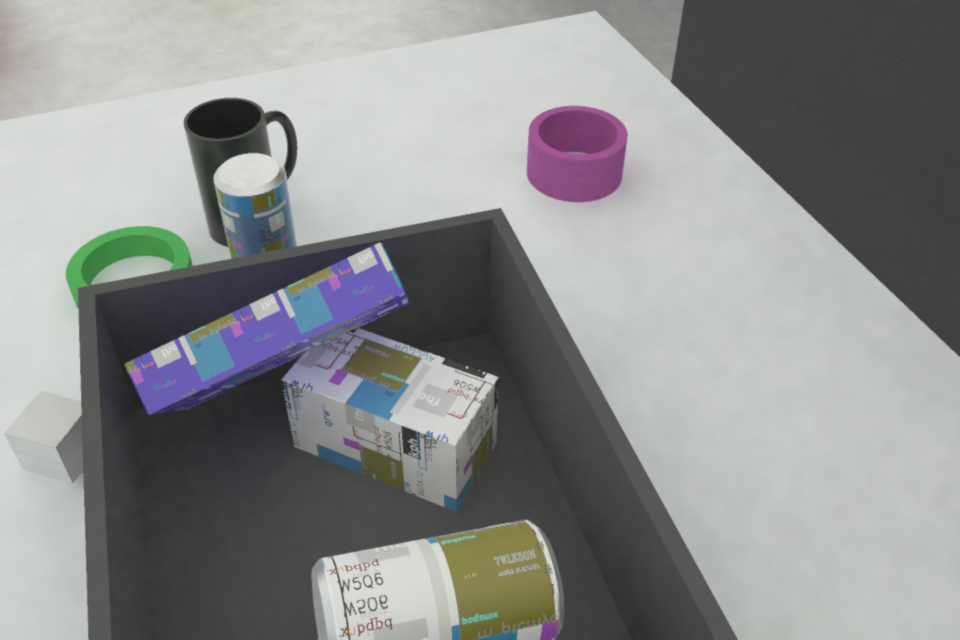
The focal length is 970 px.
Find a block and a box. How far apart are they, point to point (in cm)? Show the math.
Block: pixel (49, 437), depth ≈ 65.6 cm
Box: pixel (268, 332), depth ≈ 59.3 cm
Offset in the image plane ≈ 17.8 cm
Depth offset = 65.6 - 59.3 = 6.3 cm
Total distance = sqrt(offset in the image plane^2 + depth offset^2) = sqrt(17.8^2 + 6.3^2) = 18.9 cm
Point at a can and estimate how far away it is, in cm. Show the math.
Position in the image: (444, 588)
Edges: (312, 580), (560, 580)
Span in pixels = 560 - 312 = 248 px
True span ≈ 12.6 cm
Depth = focal length * true span / span in pixels = 970 * 12.6 / 248 = 49.3 cm
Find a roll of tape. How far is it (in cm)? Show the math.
Position in the image: (574, 169)
Edges: (527, 151), (624, 156)
Span in pixels = sqrt((624 - 527)^2 + (156 - 151)^2) = 97 px
True span ≈ 9.1 cm
Depth = focal length * true span / span in pixels = 970 * 9.1 / 97 = 91.0 cm
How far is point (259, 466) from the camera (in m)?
0.687
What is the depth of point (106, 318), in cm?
65.9
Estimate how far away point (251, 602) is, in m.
0.610
